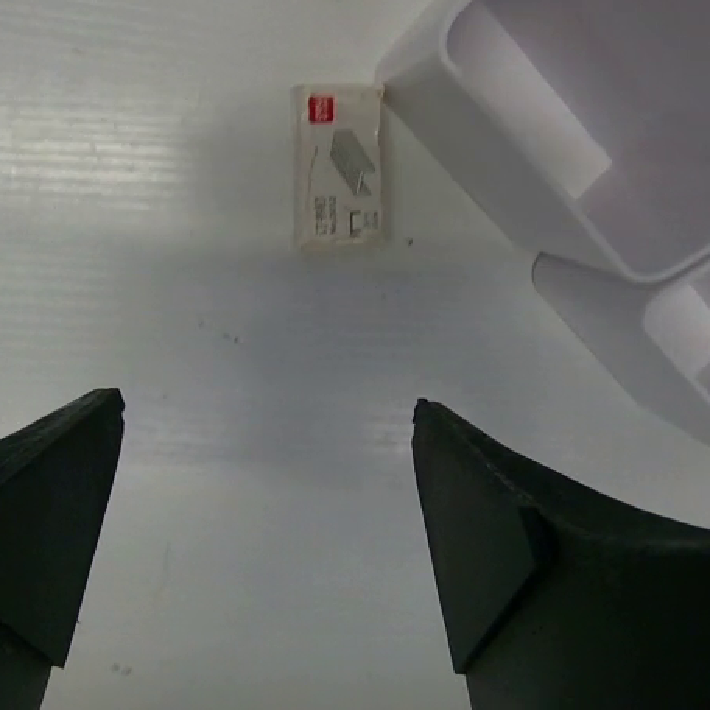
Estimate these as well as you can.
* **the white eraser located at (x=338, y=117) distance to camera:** 20.2cm.
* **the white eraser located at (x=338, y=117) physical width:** 2.9cm.
